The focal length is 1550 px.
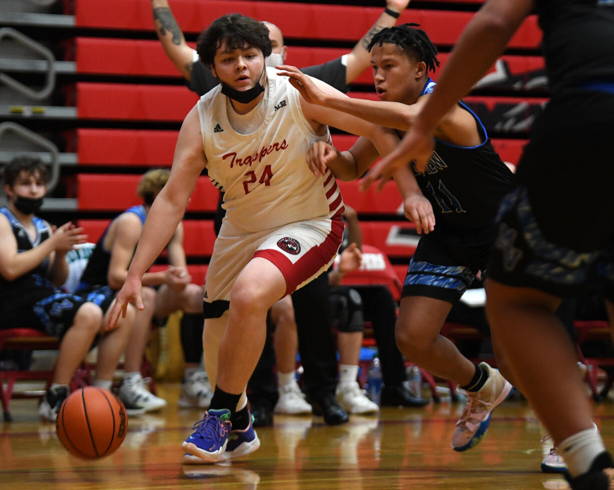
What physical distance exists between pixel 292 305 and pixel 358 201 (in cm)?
605

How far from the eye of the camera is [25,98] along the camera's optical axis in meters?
15.0

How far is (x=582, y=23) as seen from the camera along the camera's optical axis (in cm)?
322

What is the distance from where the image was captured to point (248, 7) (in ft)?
50.8

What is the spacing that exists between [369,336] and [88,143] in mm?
4088

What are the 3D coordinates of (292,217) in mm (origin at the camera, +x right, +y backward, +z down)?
(-59, -6449, -116)

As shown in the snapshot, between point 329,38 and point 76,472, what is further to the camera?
point 329,38

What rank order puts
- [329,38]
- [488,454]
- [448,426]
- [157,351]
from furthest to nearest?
[329,38] → [157,351] → [448,426] → [488,454]

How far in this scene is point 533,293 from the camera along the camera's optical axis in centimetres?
346

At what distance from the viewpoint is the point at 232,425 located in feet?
21.0

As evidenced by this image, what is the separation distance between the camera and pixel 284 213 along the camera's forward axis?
6.43 meters

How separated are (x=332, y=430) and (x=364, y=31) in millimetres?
8421

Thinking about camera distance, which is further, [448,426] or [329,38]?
[329,38]

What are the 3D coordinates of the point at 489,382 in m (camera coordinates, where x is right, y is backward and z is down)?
(0.78, -6.60, 0.58)

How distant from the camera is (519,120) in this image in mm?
16734

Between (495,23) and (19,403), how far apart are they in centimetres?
912

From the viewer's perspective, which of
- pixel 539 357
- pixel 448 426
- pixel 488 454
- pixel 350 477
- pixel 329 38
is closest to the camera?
pixel 539 357

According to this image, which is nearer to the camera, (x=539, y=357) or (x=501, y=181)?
(x=539, y=357)

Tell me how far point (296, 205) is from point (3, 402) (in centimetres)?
392

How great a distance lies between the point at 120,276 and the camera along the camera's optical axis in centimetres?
986

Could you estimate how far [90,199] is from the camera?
14.7 metres

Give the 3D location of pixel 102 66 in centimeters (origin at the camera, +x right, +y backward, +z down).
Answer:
(-198, -1500, -173)

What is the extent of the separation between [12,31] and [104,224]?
2.06m
